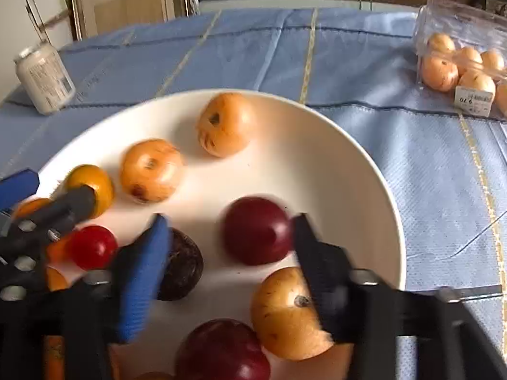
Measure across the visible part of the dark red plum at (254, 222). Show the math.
Physical size ≈ 3.5 cm
Edges: (253, 195), (257, 266)
Apparent size = √((257 - 253)² + (266 - 195)²) = 71 px
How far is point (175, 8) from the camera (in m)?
1.127
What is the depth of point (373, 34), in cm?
33.3
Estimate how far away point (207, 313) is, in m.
0.142
